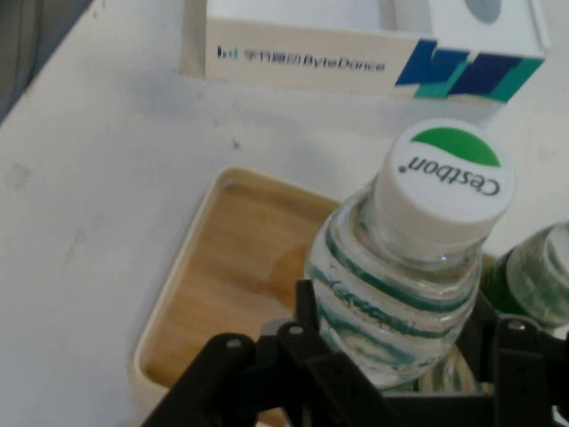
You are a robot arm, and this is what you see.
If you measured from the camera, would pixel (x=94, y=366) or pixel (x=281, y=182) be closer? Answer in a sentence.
Of pixel (x=281, y=182) and pixel (x=94, y=366), the one nearer the lens is pixel (x=94, y=366).
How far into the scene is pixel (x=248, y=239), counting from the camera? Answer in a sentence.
In this image, the depth of pixel (x=248, y=239) is roughly 444 mm.
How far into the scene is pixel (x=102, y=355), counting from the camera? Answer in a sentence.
The scene depth at pixel (x=102, y=355) is 393 mm.
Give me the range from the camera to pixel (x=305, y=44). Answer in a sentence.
The image puts pixel (x=305, y=44) at a depth of 459 mm.
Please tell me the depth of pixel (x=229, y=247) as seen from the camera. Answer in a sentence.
The image puts pixel (x=229, y=247) at a depth of 439 mm.
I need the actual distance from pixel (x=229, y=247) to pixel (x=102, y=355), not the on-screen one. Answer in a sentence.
The direct distance between pixel (x=229, y=247) and pixel (x=102, y=355) works out to 124 mm.
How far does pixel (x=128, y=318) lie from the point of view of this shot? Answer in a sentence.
The camera sees pixel (x=128, y=318) at a depth of 407 mm.
